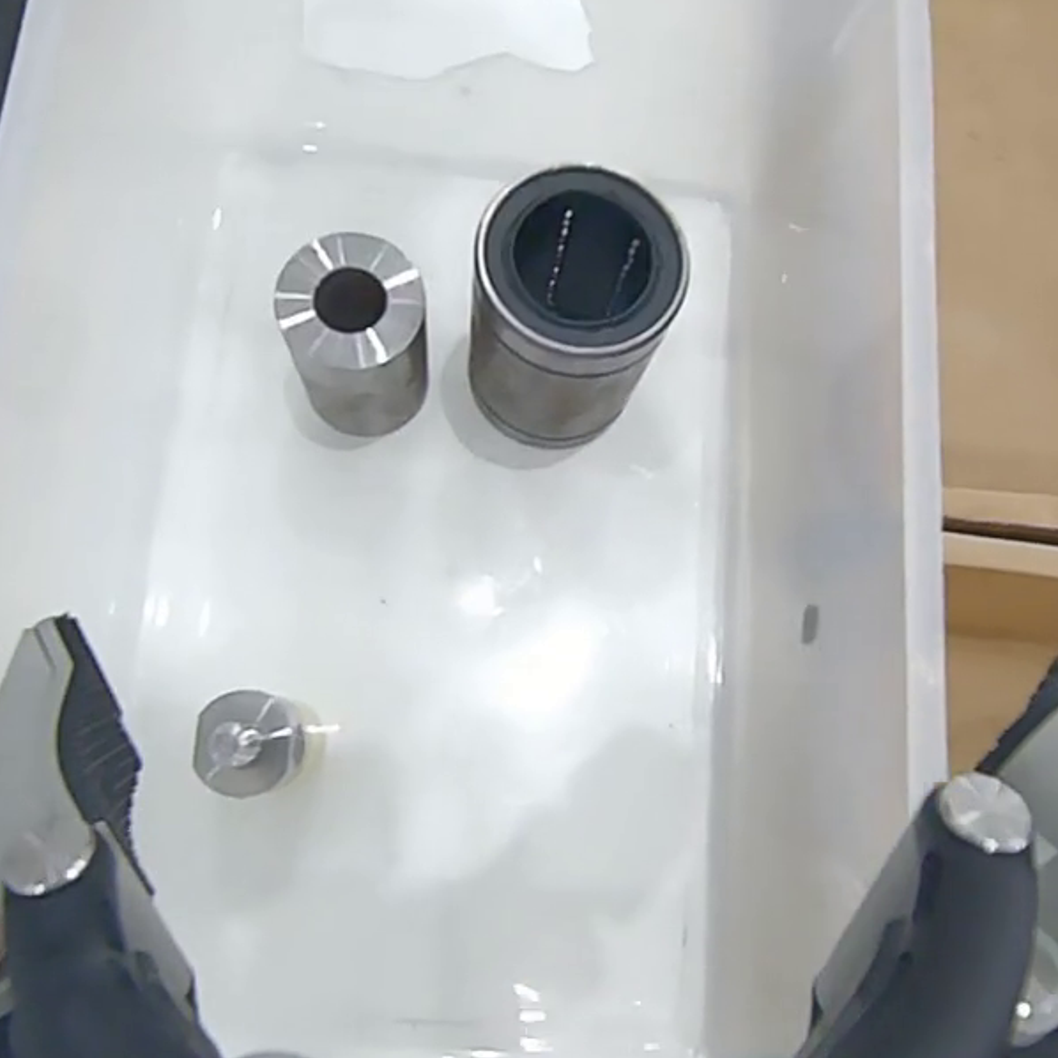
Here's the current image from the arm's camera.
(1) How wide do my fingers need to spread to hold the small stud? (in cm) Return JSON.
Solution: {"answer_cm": 2.7}
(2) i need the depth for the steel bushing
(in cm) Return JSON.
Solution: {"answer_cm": 22.5}
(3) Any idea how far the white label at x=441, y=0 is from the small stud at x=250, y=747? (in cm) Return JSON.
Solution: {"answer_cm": 19.5}
